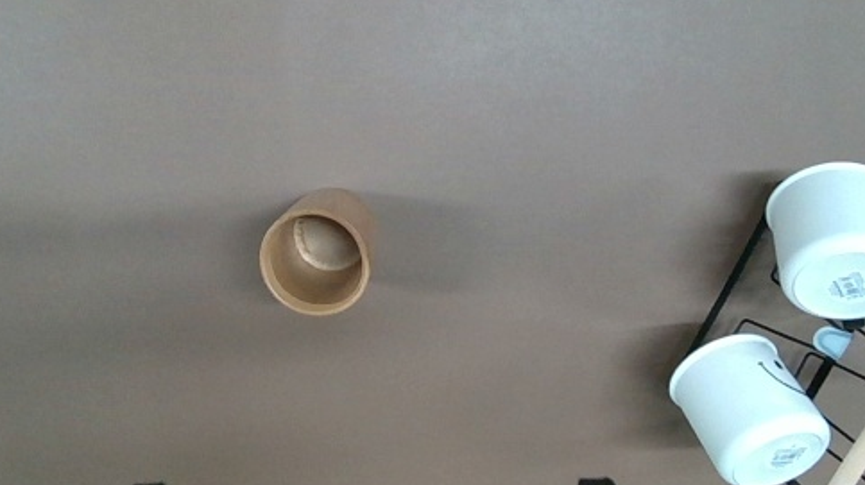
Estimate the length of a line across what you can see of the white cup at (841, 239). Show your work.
Actual size ≈ 11.9 cm
Opposite edges: (826, 163), (857, 318)
Size in pixels = √((857 − 826)² + (318 − 163)²) = 158 px
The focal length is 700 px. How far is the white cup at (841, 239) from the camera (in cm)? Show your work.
Depth = focal length × actual size ÷ size in pixels = 700 × 11.9 ÷ 158 = 52.7 cm
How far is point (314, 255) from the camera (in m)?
0.621
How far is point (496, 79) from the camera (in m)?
0.604
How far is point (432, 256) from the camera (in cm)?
63.6
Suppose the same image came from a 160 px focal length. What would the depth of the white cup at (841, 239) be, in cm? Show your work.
Depth = focal length × actual size ÷ size in pixels = 160 × 11.9 ÷ 158 = 12.1 cm
